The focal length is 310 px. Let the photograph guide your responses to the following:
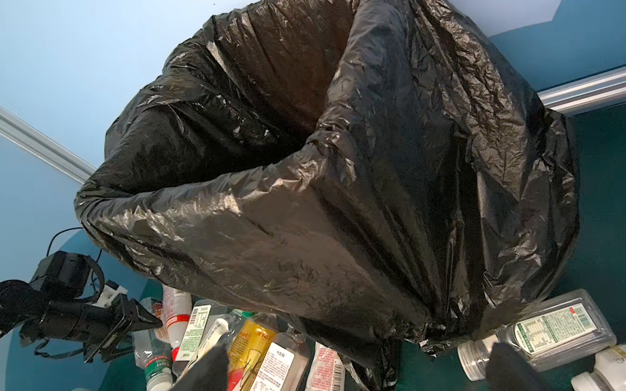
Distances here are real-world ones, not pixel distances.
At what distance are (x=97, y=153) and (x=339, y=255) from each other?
2.550 ft

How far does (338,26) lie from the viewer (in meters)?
0.377

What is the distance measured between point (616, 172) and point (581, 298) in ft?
0.732

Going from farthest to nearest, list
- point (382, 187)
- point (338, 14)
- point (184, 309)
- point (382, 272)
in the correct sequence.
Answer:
point (184, 309) → point (338, 14) → point (382, 272) → point (382, 187)

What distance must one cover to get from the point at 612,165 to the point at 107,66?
83.0cm

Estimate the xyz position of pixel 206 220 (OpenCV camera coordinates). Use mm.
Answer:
(-70, 15, 224)

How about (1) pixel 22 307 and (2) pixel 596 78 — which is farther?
(1) pixel 22 307

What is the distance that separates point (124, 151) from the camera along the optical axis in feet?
1.172

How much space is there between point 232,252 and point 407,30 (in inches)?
9.20

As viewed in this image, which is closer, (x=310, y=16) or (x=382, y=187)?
(x=382, y=187)

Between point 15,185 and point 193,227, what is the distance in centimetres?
71.8

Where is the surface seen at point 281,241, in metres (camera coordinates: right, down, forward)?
(-0.020, 0.029, 0.222)

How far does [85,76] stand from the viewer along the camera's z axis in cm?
60.8

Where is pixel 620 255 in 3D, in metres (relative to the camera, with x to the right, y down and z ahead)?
(0.396, 0.072, 0.361)

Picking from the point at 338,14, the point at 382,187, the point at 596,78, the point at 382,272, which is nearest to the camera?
the point at 382,187

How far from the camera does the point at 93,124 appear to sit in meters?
0.708

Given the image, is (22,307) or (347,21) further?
(22,307)

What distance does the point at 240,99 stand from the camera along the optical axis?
455mm

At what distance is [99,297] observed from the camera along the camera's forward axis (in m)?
0.626

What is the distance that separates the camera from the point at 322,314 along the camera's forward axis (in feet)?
1.053

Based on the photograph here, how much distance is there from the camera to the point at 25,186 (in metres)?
0.735

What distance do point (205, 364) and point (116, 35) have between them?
1.938 feet

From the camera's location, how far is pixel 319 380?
442mm
